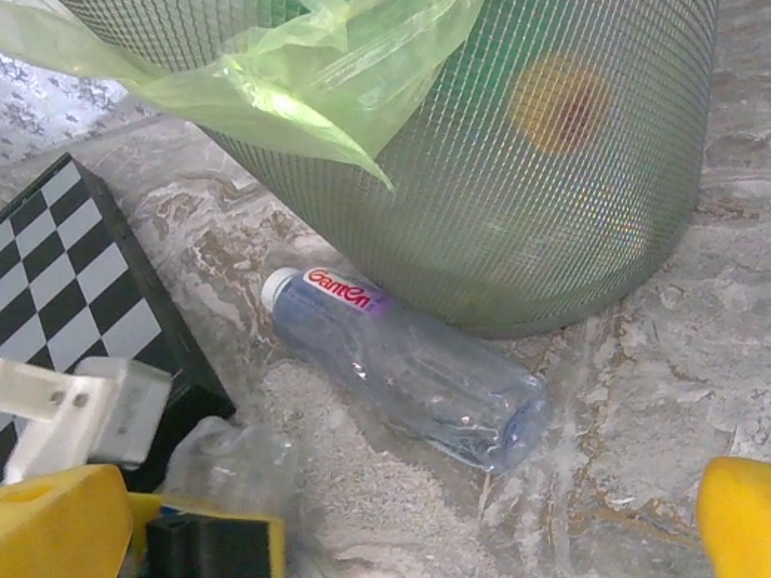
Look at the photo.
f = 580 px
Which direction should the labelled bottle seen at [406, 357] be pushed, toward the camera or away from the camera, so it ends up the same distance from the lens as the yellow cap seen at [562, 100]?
Toward the camera.
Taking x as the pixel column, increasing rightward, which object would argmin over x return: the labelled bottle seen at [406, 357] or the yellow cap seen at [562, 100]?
The labelled bottle.
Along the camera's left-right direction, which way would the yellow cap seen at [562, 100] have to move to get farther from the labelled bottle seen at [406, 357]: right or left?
Right.
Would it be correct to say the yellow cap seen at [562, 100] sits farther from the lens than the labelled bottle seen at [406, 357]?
No.
